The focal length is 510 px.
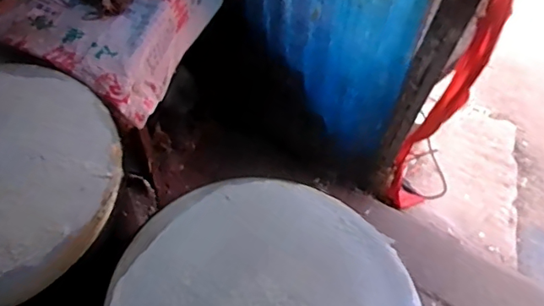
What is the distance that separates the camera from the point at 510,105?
88.46 inches

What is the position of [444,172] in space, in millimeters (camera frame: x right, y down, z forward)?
(581, 65, 1834)

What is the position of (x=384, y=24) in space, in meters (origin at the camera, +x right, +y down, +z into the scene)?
(0.226, -0.261, 1.066)

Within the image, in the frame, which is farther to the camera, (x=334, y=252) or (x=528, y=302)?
(x=528, y=302)

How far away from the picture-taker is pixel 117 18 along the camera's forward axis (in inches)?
38.46

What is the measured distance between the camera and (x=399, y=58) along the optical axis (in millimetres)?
1120

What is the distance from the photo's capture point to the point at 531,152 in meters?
2.115

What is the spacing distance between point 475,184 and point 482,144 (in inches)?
9.36

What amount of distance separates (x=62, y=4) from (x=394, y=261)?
79.6 centimetres

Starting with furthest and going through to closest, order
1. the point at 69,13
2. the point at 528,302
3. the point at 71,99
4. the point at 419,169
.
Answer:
the point at 419,169
the point at 528,302
the point at 69,13
the point at 71,99

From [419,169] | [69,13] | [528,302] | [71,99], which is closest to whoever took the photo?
[71,99]

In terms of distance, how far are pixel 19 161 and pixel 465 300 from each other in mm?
1294

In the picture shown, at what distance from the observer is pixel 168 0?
994 millimetres

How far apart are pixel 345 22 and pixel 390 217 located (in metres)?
0.693

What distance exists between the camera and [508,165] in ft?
6.432

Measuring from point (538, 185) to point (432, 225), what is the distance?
66.7cm

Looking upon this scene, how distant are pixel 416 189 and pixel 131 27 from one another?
1.088 m

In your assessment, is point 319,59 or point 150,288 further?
point 319,59

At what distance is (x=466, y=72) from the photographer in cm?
108.7

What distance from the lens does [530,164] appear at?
2.081 m

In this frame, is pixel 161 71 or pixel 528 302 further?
pixel 528 302

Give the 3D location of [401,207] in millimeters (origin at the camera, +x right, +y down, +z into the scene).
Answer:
(386, 162, 1618)

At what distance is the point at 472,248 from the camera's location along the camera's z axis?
5.215ft
